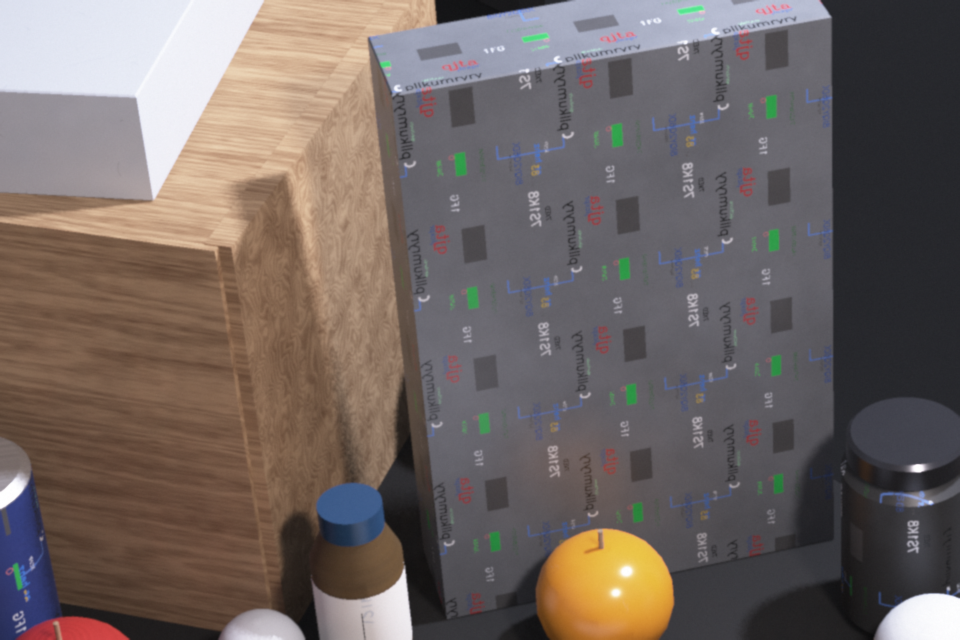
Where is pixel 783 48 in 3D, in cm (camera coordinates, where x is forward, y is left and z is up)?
(124.3, -13.2, 11.8)

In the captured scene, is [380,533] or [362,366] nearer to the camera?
[380,533]

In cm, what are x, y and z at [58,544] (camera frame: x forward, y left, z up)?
(138.7, 20.4, -10.9)

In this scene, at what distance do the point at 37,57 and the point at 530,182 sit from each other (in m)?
0.231

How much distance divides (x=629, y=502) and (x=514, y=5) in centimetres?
209.3

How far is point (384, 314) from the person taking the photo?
4.730ft

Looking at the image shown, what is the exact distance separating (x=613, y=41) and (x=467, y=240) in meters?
0.109

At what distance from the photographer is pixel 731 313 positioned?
4.315ft

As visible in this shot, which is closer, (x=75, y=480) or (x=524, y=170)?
(x=524, y=170)

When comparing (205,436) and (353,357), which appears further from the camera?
(353,357)

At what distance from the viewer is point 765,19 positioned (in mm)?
1241

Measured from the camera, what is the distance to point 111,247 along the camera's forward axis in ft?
4.153

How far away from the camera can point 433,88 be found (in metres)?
1.214

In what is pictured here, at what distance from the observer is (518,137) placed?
1237 mm

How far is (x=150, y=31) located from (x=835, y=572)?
0.418 meters

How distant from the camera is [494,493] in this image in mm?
1342

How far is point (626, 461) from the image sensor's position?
53.11 inches
